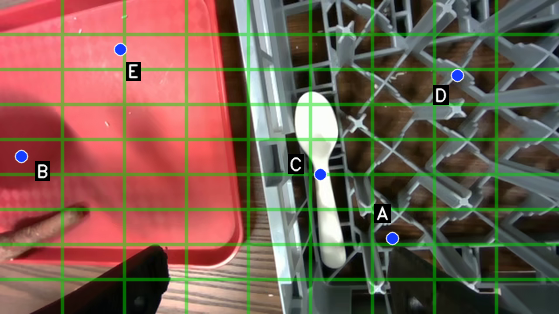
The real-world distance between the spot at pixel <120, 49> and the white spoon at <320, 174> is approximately 24.8 cm.
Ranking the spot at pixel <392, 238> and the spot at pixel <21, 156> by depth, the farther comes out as the spot at pixel <21, 156>.
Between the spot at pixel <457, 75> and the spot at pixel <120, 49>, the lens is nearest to the spot at pixel <457, 75>.
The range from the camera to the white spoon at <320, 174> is 23.1 cm.
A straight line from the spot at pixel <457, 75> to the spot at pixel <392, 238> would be 14.9 cm long.
